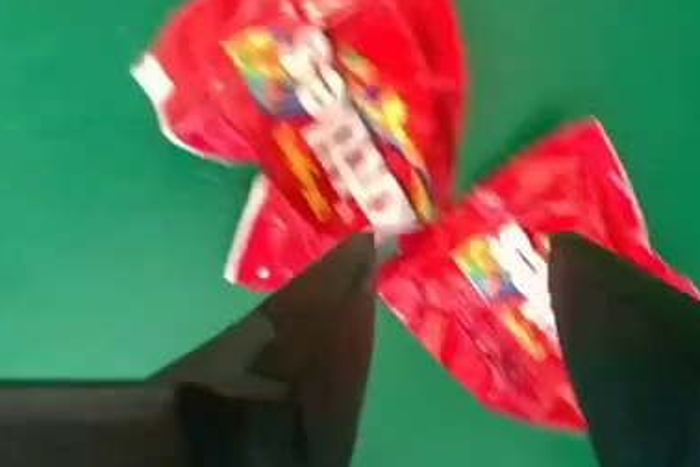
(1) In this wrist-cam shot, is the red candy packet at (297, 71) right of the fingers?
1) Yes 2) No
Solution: 2
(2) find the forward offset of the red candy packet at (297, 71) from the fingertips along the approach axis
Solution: 2.0 cm
